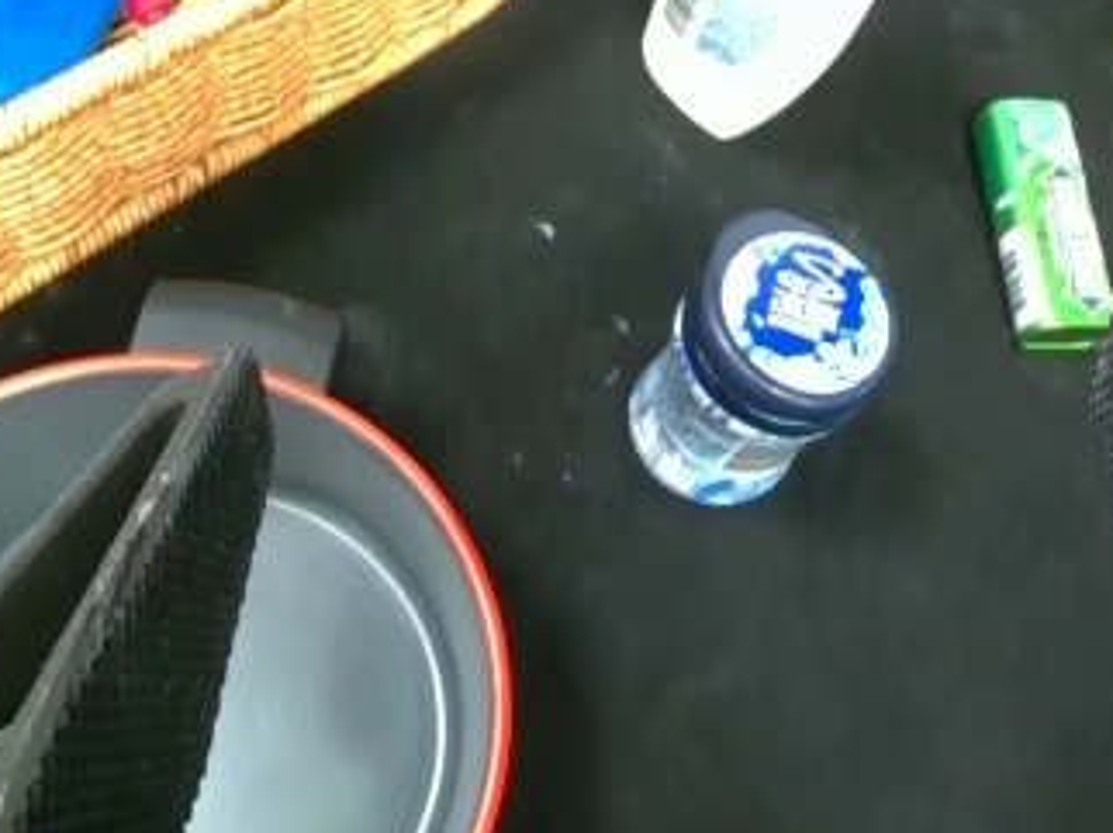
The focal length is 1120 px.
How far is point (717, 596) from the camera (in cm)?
30.3
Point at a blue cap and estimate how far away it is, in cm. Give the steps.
Location: (786, 312)
Endpoints: (700, 281), (881, 377)
Apparent span = √((881 - 700)² + (377 - 281)²) = 205 px
True span ≈ 4.5 cm
Distance from the camera = focal length · true span / apparent span = 1120 · 4.5 / 205 = 24.6 cm
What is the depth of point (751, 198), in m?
0.351
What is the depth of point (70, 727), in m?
0.079
